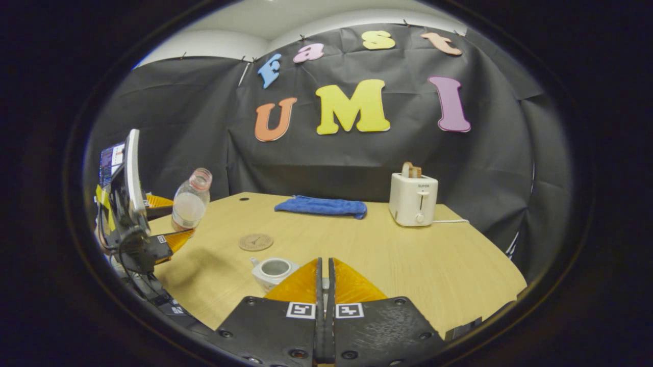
How far does the camera sit from point (x=372, y=153)?

653 mm

What's the length of the vector from point (x=229, y=294) to point (x=372, y=153)?

701 mm

Which is nearest the camera out of point (x=229, y=294) and point (x=344, y=173)?

Point (x=229, y=294)

How far back from the lens is point (x=449, y=258)?

246 mm

distance from camera to point (x=459, y=199)?

519 mm

Based on this photo, what's the distance between point (x=459, y=199) and point (x=449, y=258)?

419 mm

How far is point (x=447, y=229) to point (x=344, y=173)?

500 mm

What is the depth value of point (x=200, y=237)?

352 mm

